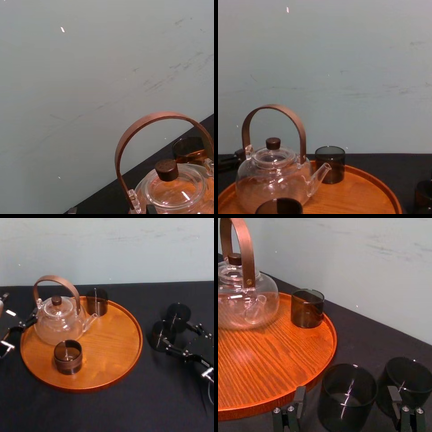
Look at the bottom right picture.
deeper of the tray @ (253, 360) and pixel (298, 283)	Pixel (298, 283).
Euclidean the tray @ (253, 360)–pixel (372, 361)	20 cm.
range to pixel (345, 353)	36 cm.
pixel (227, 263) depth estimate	37 cm.
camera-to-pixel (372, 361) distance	35 cm.
